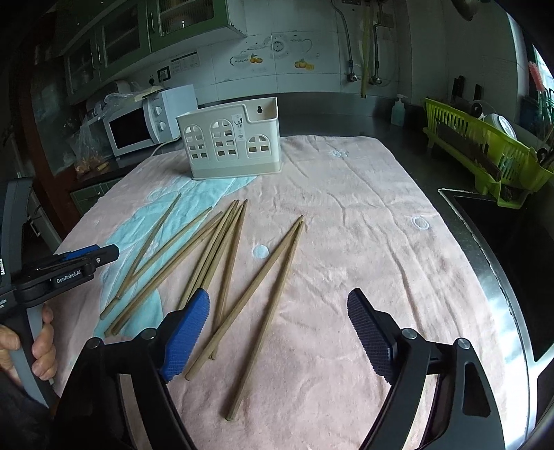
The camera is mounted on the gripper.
- I want the one farther from the camera, the soap bottle at (398, 111) or the spot at (206, 126). Return JSON.
- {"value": "soap bottle at (398, 111)"}
- Depth comparison between the spot at (273, 339) and the spot at (217, 255): which is farther? Return JSON.
- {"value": "spot at (217, 255)"}
- Need depth of the spot at (284, 403) from the camera. Give it in cm. Return JSON.
- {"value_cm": 12.8}
- The spot at (350, 217) from the soap bottle at (398, 111), distance? Give it in cm. Return JSON.
- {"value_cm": 86.9}
- If I'm looking through this camera, how far away is the spot at (447, 254)? Give it in cm. Return JSON.
- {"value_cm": 21.2}
